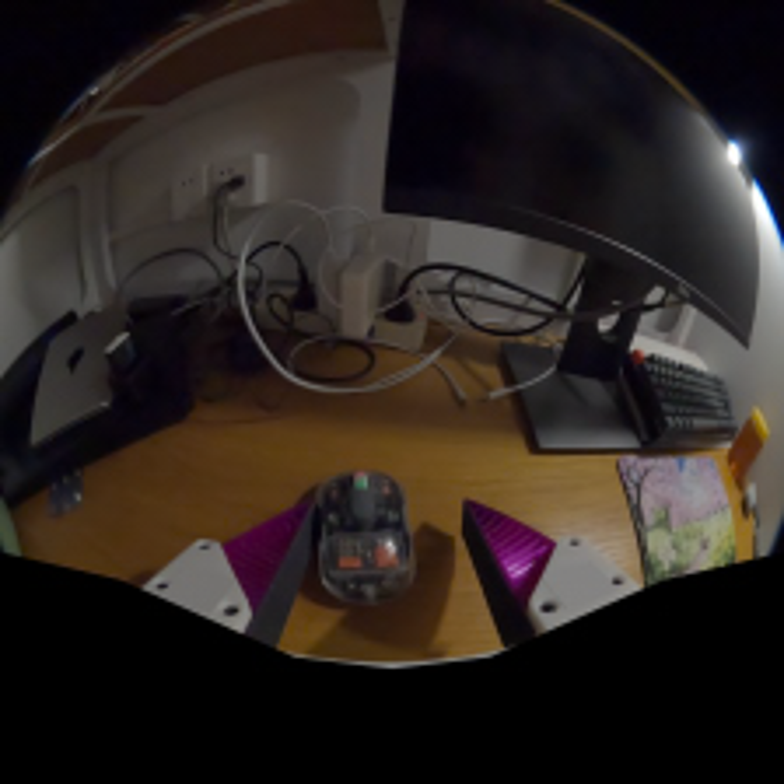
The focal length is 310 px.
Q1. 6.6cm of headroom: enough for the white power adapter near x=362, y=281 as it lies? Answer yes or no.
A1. No

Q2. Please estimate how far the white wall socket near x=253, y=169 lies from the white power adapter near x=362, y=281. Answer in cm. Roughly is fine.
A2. 26cm

